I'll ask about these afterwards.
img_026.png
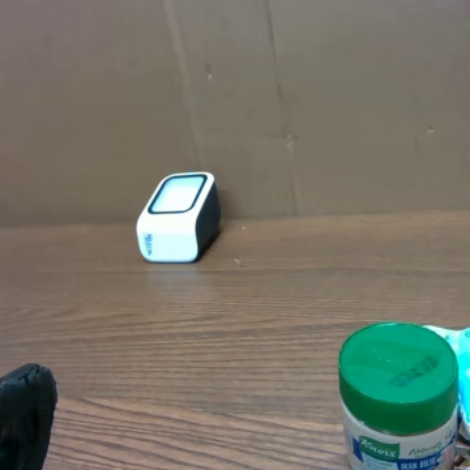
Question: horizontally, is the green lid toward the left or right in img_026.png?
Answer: Right

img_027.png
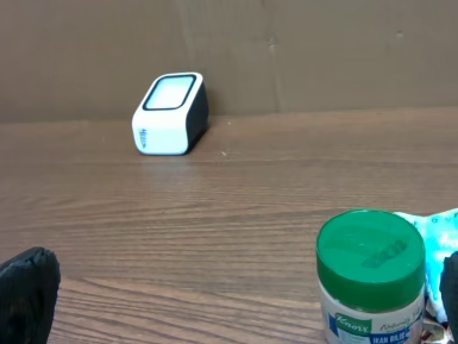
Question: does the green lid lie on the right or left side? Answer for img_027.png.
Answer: Right

